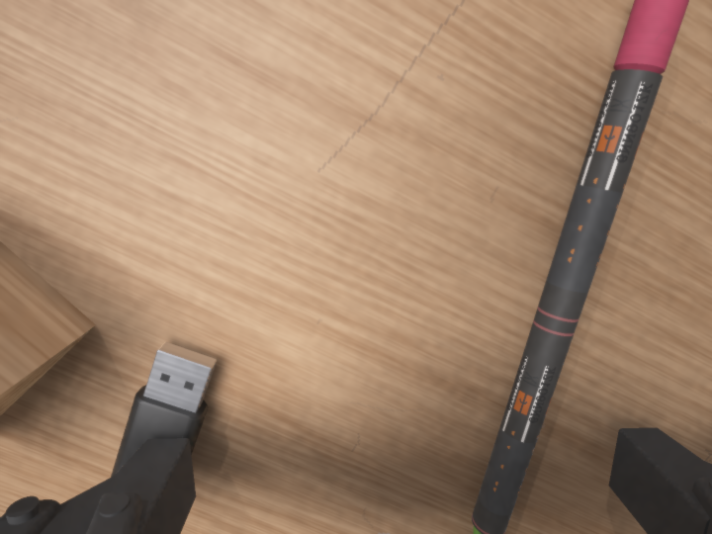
Input: Guess how far the pen near (x=578, y=250) is from the lens. (Unit: centimeters)
Output: The distance between the lens and the pen near (x=578, y=250) is 8.6 cm.
Input: Estimate how far the plug near (x=168, y=400) lies from the pen near (x=578, y=250) in the physical scene. (Unit: centimeters)
Output: distance from the pen near (x=578, y=250) to the plug near (x=168, y=400) is roughly 9.2 cm
Input: Is the surface at (x=473, y=96) at less than 14 cm from the camera?
Output: yes
Input: Camera-to-surface at (x=403, y=134) range? (Unit: centimeters)
Output: The surface at (x=403, y=134) lies at roughly 8.7 cm from the camera.
